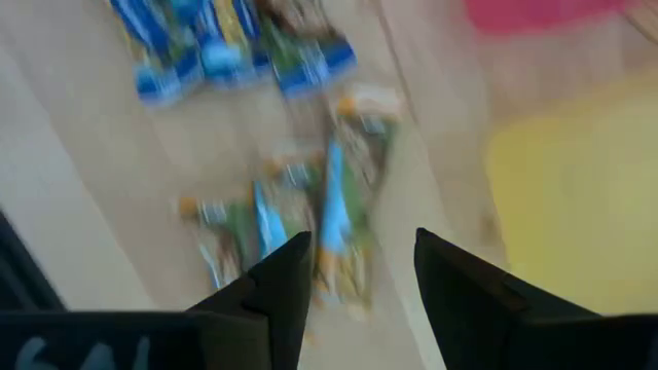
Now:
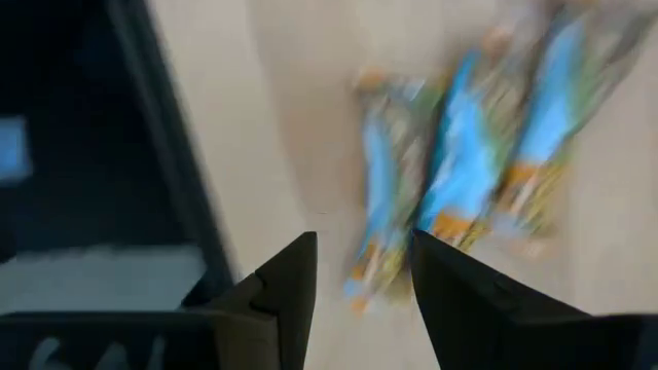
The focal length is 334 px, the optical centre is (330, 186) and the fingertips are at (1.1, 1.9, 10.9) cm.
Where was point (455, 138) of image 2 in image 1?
[271, 239]
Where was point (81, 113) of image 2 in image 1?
out of view
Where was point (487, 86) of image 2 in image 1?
[280, 199]
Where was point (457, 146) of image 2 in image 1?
[273, 245]
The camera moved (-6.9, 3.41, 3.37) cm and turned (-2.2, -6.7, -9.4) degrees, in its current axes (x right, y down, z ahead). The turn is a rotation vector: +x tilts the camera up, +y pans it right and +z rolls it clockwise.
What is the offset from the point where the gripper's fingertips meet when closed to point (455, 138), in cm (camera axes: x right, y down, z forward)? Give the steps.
Match in image 1: (271, 239)
Lens distortion: small
Without the rotation = (271, 239) rotated by (2.2, 6.7, 9.4) degrees = (304, 218)
Parallax in x = 304 − 455 = -151 px
Pixels from centre = 304 − 330 = -26 px
Depth = (focal length × move right − pixels from centre × move ahead) / parallax = (334 × (-6.9) − (-26) × 3.37) / (-151) = (-2304.6 − (-87.62)) / (-151) = -2216.98 / (-151) = 14.7 cm
Right of the camera = (x − centre x) × depth / focal length = (455 − 330) × 14.7 / 334 = 5.5 cm
Down from the camera = (y − centre y) × depth / focal length = (138 − 186) × 14.7 / 334 = -2.1 cm
From the fingertips = (right, down, depth) − fingertips = (5.5, -2.1, 14.7) − (1.1, 1.9, 10.9) = (4.4, -4.0, 3.8) cm
Between the fingers? no
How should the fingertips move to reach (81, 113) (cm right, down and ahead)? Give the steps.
Match in image 1: out of view, so can't triangulate
Estimated depth ≈ 15.7 cm
Right of the camera ≈ -11.9 cm
Down from the camera ≈ -3.5 cm
From the fingertips = (right, down, depth) − fingertips = (-11.9, -3.5, 15.7) − (1.1, 1.9, 10.9) = (-13.0, -5.4, 4.8) cm
Between the fingers? no
